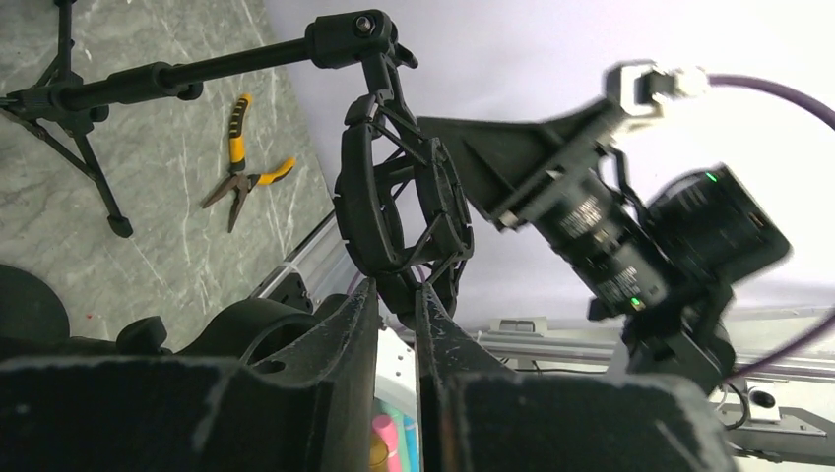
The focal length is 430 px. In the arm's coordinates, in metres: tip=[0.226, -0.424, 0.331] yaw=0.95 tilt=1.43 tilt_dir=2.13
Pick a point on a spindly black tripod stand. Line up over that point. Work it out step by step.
Spindly black tripod stand: pixel (77, 122)
Where the gripper would land: (399, 288)
Gap right in the image ≈ 0.014 m (measured in the arm's xy plane; from this camera angle, the point appears left of the landing spot)
Gap up in the image ≈ 0.123 m
Image right, in the arm's axes = (cos(yaw), sin(yaw)) = (cos(0.95), sin(0.95)) = (0.582, 0.813)
Image up, in the arm's axes = (-sin(yaw), cos(yaw)) = (-0.813, 0.582)
Move = gap right * image right + gap up * image up = 0.014 * (0.582, 0.813) + 0.123 * (-0.813, 0.582) = (-0.092, 0.083) m
New position = tip + move = (0.226, -0.424) + (-0.092, 0.083) = (0.134, -0.341) m
Distance to move = sqrt((-0.092)^2 + 0.083^2) = 0.124 m
Lined up before the move (within 0.02 m)? 0.124 >= 0.02, so no
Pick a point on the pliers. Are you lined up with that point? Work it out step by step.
Pliers: pixel (238, 182)
Where the gripper would land: (399, 288)
Gap right in the image ≈ 0.209 m (measured in the arm's xy plane; from this camera angle, the point appears left of the landing spot)
Gap up in the image ≈ 0.165 m
Image right, in the arm's axes = (cos(yaw), sin(yaw)) = (cos(0.95), sin(0.95)) = (0.582, 0.813)
Image up, in the arm's axes = (-sin(yaw), cos(yaw)) = (-0.813, 0.582)
Move = gap right * image right + gap up * image up = 0.209 * (0.582, 0.813) + 0.165 * (-0.813, 0.582) = (-0.013, 0.266) m
New position = tip + move = (0.226, -0.424) + (-0.013, 0.266) = (0.213, -0.158) m
Distance to move = sqrt((-0.013)^2 + 0.266^2) = 0.266 m
Lined up (within 0.02 m)? 0.266 >= 0.02, so no
